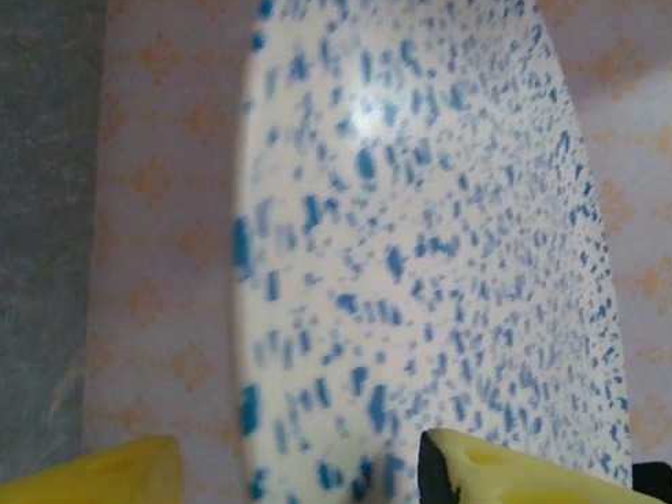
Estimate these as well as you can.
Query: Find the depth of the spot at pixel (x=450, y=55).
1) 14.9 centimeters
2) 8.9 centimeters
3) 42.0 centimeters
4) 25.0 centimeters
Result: 1)
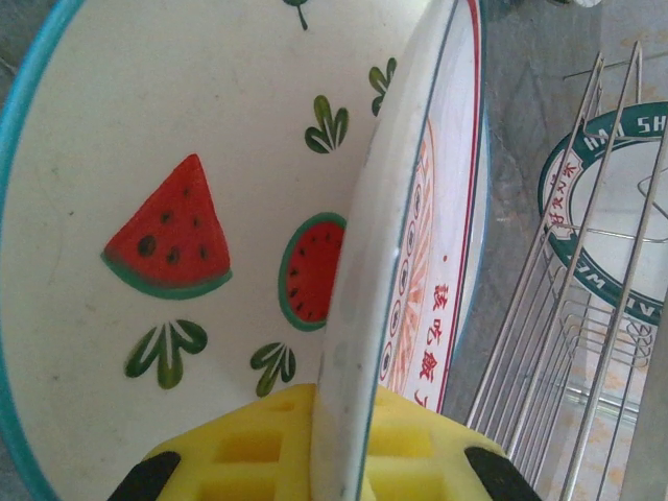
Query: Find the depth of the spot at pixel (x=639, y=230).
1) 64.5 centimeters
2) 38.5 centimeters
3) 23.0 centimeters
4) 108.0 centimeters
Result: 3)
